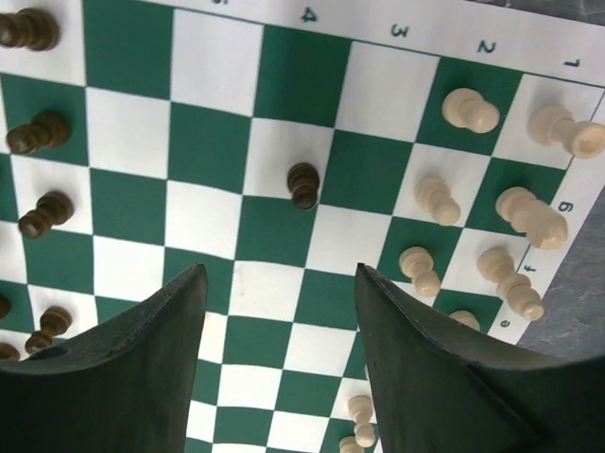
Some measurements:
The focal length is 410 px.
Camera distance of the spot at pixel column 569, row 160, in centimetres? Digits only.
19.2
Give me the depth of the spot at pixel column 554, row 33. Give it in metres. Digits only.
0.169
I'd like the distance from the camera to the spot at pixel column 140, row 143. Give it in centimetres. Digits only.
18.4
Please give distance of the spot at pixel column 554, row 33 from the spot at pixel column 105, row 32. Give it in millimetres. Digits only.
183
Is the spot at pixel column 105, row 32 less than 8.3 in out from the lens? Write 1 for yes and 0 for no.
1
